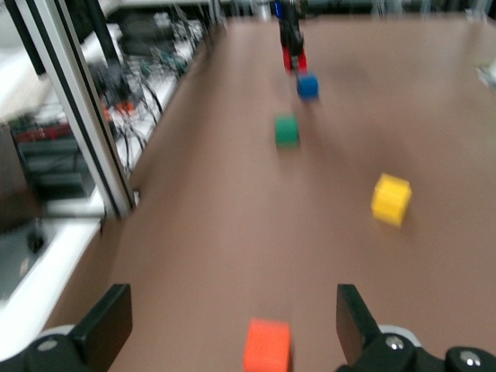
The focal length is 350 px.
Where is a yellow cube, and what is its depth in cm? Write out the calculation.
Location: (393, 192)
Opposite edges: (374, 194), (407, 205)
Span in pixels = sqrt((407 - 374)^2 + (205 - 194)^2) = 35 px
Actual span ≈ 5.7 cm
Distance from the camera = focal length * actual span / span in pixels = 350 * 5.7 / 35 = 57.0 cm
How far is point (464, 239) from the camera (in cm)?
57.1
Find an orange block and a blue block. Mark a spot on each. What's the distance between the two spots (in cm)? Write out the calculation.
Orange block: at (267, 351), depth ≈ 39.7 cm
Blue block: at (306, 86), depth ≈ 96.6 cm
Offset in the image plane ≈ 44.2 cm
Depth offset = 96.6 - 39.7 = 56.9 cm
Straight-line distance = sqrt(offset in the image plane^2 + depth offset^2) = sqrt(44.2^2 + 56.9^2) = 72.1 cm
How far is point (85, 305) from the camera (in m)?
0.50
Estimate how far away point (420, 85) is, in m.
1.01
